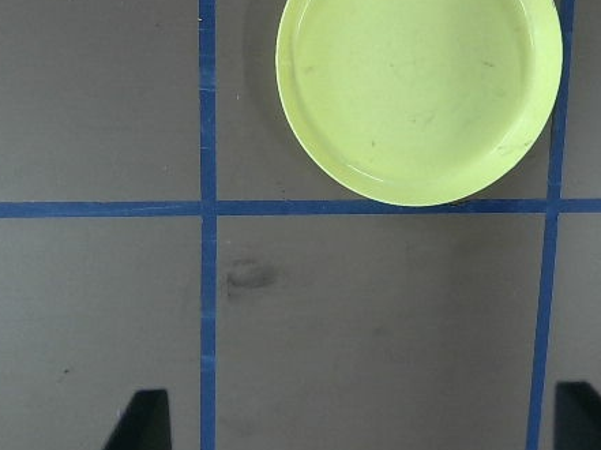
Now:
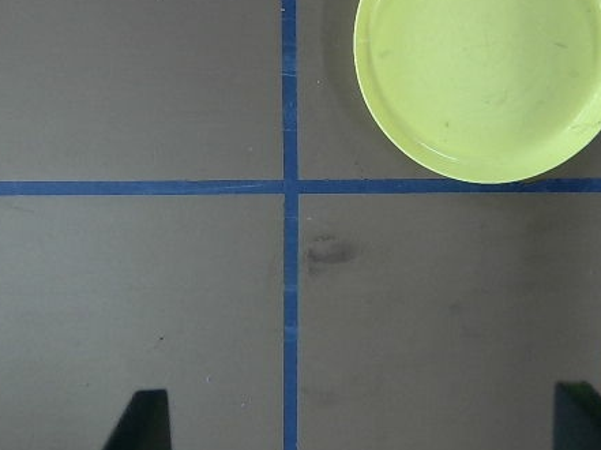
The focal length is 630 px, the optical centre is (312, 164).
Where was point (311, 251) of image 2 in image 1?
[230, 276]
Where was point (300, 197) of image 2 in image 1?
[218, 219]
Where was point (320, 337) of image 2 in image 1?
[240, 366]
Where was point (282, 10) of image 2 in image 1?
[200, 20]
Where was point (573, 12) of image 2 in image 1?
[501, 31]
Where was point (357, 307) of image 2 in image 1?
[279, 333]
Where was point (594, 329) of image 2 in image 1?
[518, 350]
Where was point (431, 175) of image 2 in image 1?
[356, 197]
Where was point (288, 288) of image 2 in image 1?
[205, 315]
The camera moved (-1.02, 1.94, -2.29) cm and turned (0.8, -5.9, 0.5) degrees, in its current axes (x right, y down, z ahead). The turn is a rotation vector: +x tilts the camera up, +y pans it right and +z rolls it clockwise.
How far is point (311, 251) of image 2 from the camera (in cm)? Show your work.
Match in image 1: (230, 276)
Lens distortion: small
Corrected for the turn = (230, 276) rotated by (-0.8, 5.9, -0.5) degrees = (296, 285)
Shift in y = 285 - 251 = 34 px
Pixels from centre = 285 - 164 = 121 px
Depth = (focal length · move down - pixels from centre · move ahead) / shift = (630 · 1.94 - 121 · (-2.29)) / 34 = (1222.2 - (-277.09)) / 34 = 1499.29 / 34 = 44.1 cm
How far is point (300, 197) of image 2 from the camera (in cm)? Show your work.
Match in image 1: (218, 219)
Lens distortion: small
Corrected for the turn = (218, 219) rotated by (-0.8, 5.9, -0.5) degrees = (284, 228)
Shift in y = 228 - 197 = 31 px
Pixels from centre = 228 - 164 = 64 px
Depth = (focal length · move down - pixels from centre · move ahead) / shift = (630 · 1.94 - 64 · (-2.29)) / 31 = (1222.2 - (-146.56)) / 31 = 1368.76 / 31 = 44.2 cm
